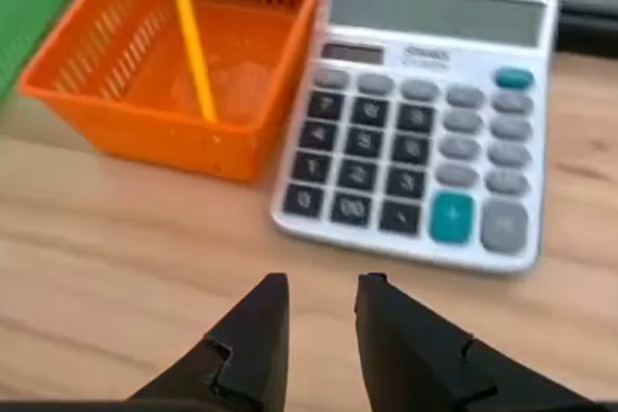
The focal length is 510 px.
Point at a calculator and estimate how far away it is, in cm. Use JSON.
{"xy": [410, 179], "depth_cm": 22.8}
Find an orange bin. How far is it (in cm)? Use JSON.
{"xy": [107, 72], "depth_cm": 27.0}
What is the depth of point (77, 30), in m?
0.246
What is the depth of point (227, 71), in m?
0.292
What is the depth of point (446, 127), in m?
0.237
